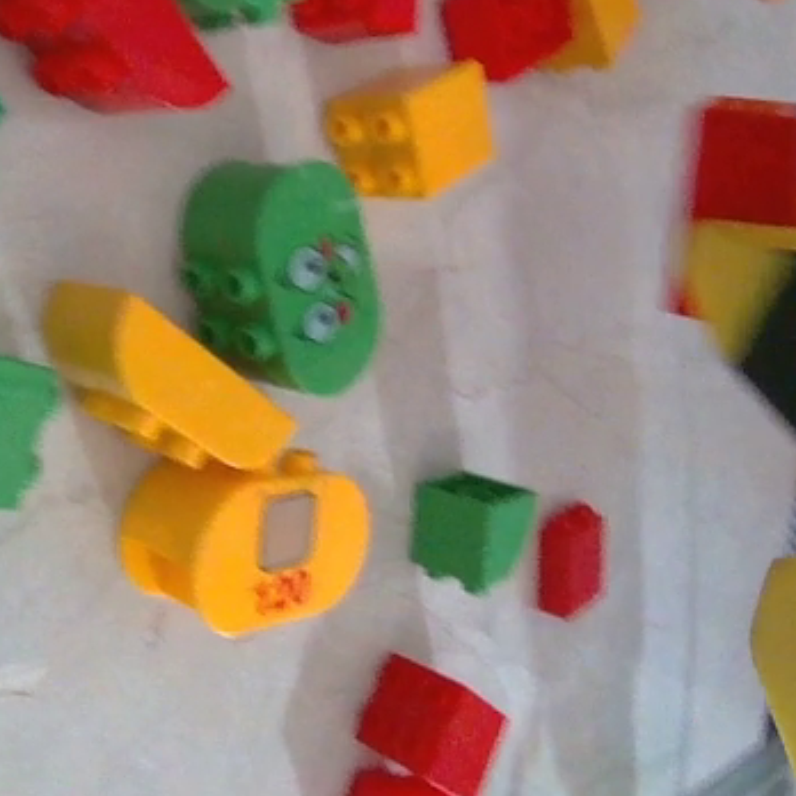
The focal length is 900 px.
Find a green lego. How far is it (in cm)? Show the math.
Pixel: (275, 252)
Endpoints: (281, 168), (281, 385)
Apparent span = 385 − 168 = 217 px
Actual span ≈ 5.5 cm
Depth = focal length × actual span ÷ apparent span = 900 × 5.5 ÷ 217 = 22.8 cm
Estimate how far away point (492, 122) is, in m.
0.34
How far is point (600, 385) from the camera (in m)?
0.42
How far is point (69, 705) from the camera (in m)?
0.22
